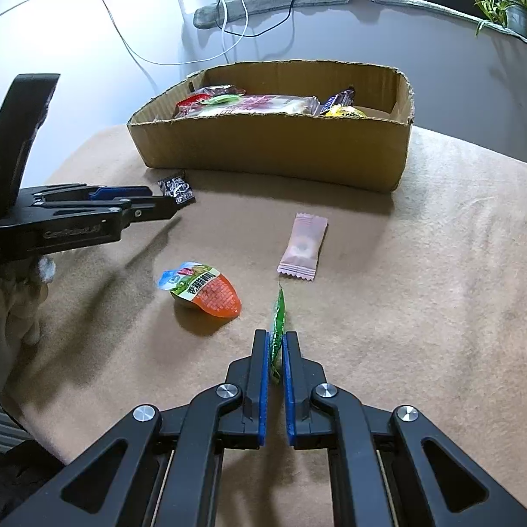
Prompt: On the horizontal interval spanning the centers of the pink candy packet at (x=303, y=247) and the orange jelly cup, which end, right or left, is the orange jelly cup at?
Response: left

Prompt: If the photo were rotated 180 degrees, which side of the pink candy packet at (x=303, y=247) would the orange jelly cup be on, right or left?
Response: right

